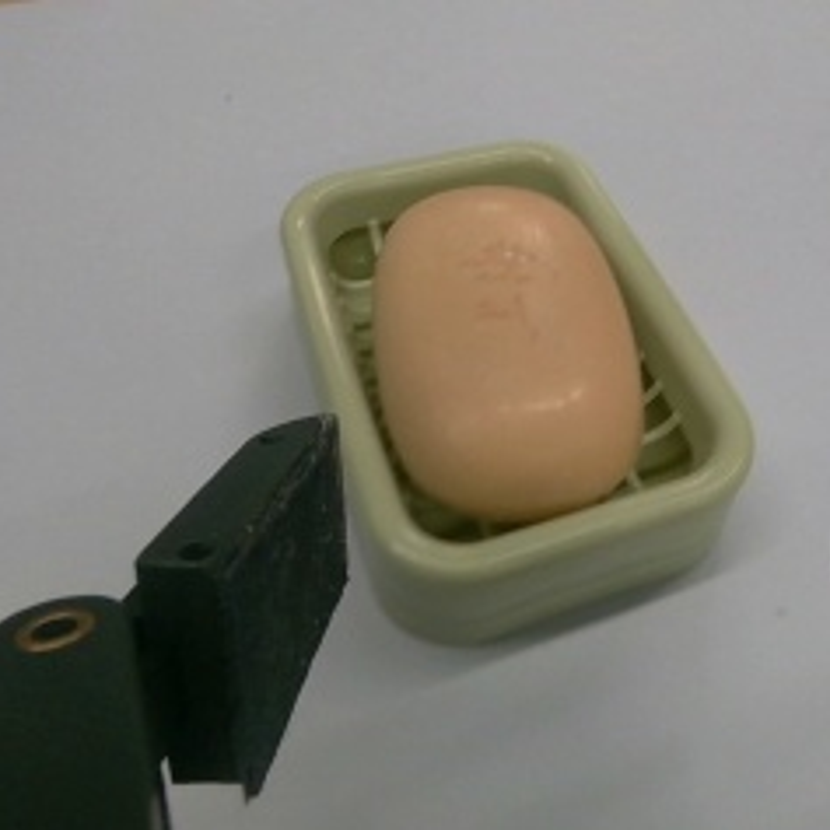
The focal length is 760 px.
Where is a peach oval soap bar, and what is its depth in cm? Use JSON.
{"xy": [502, 341], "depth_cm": 15.8}
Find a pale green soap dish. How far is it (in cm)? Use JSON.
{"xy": [471, 579], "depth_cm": 14.2}
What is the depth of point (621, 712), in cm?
15.8
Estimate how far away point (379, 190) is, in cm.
20.4
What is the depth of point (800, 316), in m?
0.225
